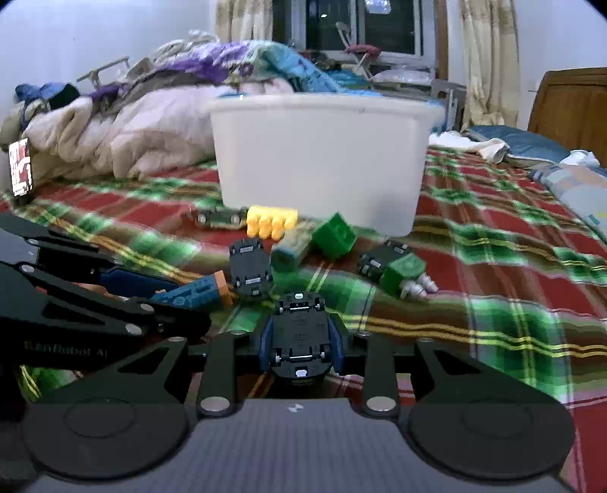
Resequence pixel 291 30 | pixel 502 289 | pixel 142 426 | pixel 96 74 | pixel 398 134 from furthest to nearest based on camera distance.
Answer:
pixel 291 30 → pixel 96 74 → pixel 398 134 → pixel 502 289 → pixel 142 426

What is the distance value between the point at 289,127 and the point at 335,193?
8.3 centimetres

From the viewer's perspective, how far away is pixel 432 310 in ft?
0.581

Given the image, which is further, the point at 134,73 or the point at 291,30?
the point at 291,30

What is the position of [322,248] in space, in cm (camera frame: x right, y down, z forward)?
(2.0, -0.5, 23.9)

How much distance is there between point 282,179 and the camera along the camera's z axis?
0.986 ft

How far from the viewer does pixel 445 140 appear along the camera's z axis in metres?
0.864

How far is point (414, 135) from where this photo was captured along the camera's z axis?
0.226 m

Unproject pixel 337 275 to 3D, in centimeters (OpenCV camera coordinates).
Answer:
(3.0, 1.6, 21.9)

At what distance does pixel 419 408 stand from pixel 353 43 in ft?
9.512

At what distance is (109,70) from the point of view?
102.9 centimetres

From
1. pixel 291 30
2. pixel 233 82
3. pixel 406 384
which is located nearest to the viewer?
pixel 406 384

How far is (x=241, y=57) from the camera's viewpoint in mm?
562

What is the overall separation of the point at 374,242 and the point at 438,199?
0.618 feet

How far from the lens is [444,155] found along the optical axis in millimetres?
698

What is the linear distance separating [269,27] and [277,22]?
44.0 centimetres

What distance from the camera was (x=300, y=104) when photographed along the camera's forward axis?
0.246 metres

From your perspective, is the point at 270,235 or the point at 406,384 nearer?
the point at 406,384

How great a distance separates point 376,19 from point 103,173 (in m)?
2.728

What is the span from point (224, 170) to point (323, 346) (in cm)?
27.1

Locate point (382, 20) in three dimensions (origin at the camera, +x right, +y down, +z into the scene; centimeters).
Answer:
(78.9, -220.6, 189.8)

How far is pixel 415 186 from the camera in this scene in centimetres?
25.5

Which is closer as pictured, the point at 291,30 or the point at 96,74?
the point at 96,74
